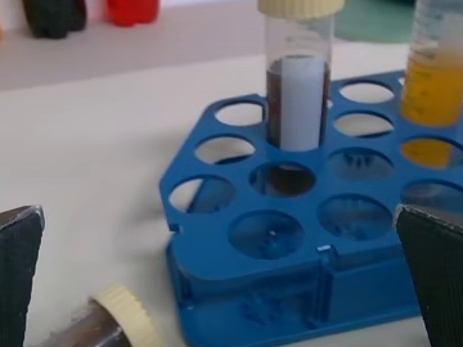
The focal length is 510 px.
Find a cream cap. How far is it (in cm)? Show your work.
Position in the image: (130, 325)
Edge pixels: (123, 330), (149, 313)
Apparent span = √((149 - 123)² + (330 - 313)²) = 31 px
Actual span ≈ 1.1 cm
Distance from the camera = focal length · actual span / apparent span = 510 · 1.1 / 31 = 18.1 cm
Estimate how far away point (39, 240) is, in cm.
9.8
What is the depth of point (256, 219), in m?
0.205
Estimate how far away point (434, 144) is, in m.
0.236
